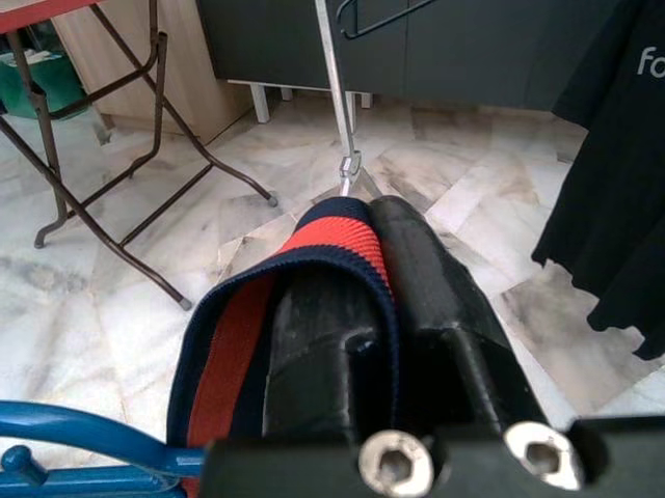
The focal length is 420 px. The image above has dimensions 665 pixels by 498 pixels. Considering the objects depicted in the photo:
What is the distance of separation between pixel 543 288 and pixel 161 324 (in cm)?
96.6

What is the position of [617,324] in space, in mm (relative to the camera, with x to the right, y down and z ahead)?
(544, 157, 789)

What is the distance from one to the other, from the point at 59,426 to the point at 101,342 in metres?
1.057

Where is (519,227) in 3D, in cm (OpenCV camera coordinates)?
(54.8, -4.1, 122.0)

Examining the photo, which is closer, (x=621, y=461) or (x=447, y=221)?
(x=621, y=461)

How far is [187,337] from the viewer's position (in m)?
0.080

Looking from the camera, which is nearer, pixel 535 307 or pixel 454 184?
pixel 535 307

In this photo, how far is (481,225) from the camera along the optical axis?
1242 millimetres

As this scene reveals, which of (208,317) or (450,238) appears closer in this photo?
(208,317)

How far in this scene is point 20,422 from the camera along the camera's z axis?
0.122 m

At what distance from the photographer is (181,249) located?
124.8cm

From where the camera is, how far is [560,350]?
916 mm

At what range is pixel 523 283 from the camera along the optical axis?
1063 millimetres

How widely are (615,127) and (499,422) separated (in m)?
0.809

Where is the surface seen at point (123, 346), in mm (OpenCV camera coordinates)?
(-511, 256, 1024)

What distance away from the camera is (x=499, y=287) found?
1058 mm

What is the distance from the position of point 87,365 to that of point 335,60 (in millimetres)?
895

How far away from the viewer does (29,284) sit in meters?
1.225

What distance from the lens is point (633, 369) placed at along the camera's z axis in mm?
873

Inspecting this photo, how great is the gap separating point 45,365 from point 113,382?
0.202 m

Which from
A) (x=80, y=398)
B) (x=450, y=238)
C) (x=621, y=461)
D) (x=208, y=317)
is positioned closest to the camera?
(x=621, y=461)

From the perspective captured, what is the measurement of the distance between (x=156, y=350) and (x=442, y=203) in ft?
3.038

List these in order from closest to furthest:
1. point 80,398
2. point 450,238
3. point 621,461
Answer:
point 621,461 → point 80,398 → point 450,238
